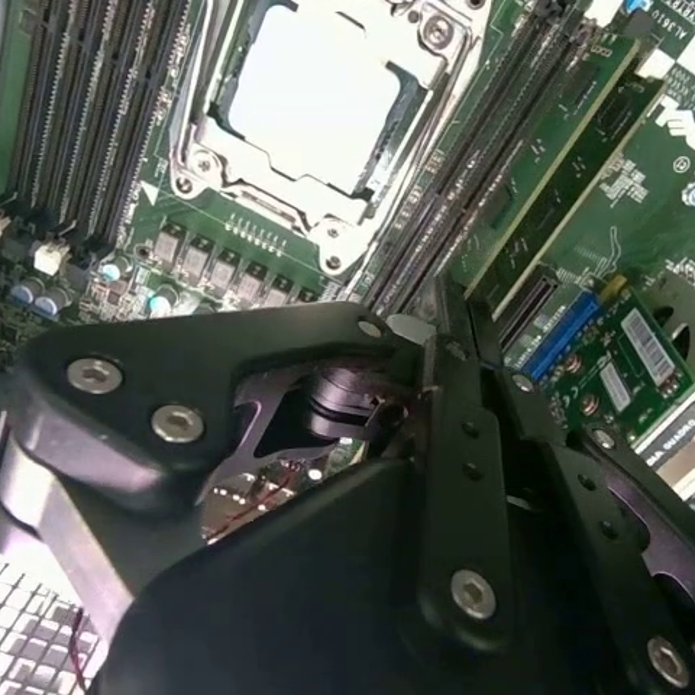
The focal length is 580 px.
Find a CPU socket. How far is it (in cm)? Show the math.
Location: (317, 104)
Opposite edges: (203, 30), (432, 151)
Size in the image = sqrt((432 - 203)^2 + (151 - 30)^2) = 259 px
Physical size: about 7.6 cm
Distance from the camera = focal length * physical size / size in the image = 580 * 7.6 / 259 = 17.0 cm
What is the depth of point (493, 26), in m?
0.17
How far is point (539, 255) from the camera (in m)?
0.17
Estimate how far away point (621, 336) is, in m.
0.18
